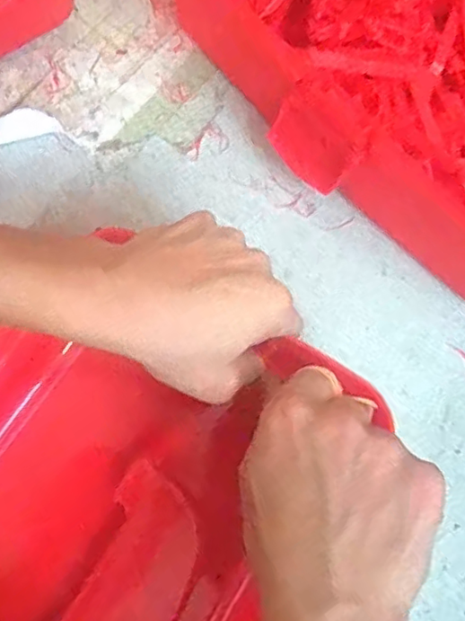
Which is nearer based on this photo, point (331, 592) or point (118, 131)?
point (331, 592)

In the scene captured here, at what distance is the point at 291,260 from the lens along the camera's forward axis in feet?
1.345

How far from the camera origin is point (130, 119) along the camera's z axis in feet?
1.345

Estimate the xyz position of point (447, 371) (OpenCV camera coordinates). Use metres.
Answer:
(0.141, 0.038, 0.406)

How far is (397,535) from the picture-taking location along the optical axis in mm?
251

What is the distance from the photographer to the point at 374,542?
0.249m

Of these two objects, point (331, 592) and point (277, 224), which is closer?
point (331, 592)

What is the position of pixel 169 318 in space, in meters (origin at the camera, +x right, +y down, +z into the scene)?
(-0.030, 0.003, 0.266)

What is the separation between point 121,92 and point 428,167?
0.226m

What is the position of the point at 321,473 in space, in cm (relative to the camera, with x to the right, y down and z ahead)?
(3.6, 6.7, 25.7)

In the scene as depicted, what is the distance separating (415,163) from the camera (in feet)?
1.282

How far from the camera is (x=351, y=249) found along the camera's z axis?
0.416m

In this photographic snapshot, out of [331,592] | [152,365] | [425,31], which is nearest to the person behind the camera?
[331,592]

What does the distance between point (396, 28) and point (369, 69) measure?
3.9cm

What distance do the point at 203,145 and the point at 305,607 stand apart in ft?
0.973

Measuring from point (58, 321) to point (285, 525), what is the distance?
129mm

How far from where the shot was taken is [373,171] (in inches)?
15.81

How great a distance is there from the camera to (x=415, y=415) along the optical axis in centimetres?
39.7

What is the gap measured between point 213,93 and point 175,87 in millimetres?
29

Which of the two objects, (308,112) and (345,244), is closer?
(308,112)

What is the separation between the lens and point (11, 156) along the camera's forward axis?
1.270 ft

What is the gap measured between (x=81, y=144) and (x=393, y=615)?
33.0 cm

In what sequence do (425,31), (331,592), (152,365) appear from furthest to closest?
(425,31)
(152,365)
(331,592)
